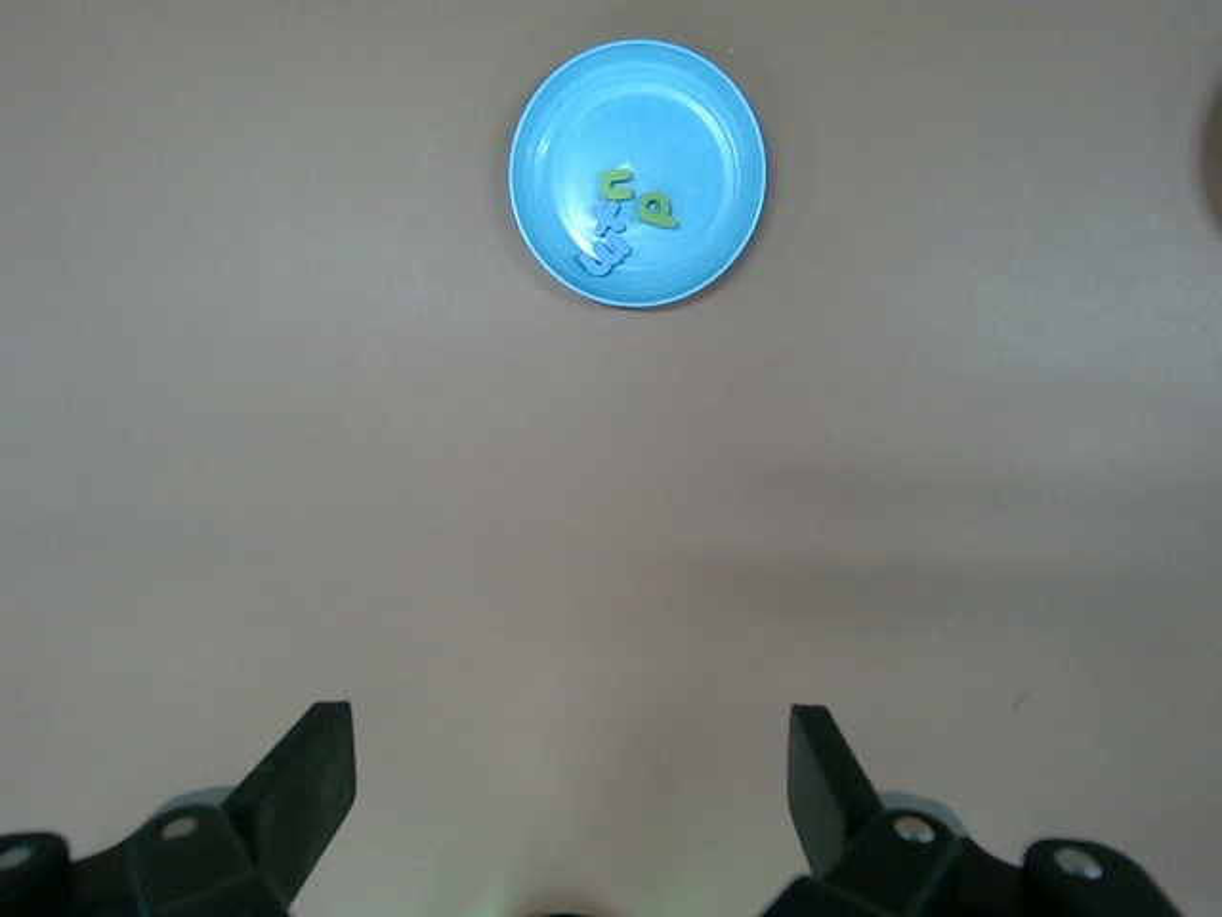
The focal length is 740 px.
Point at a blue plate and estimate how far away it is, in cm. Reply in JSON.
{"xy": [638, 167], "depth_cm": 58.7}
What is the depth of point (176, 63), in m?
0.591
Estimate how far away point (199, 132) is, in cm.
59.8
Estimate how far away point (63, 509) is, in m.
0.647
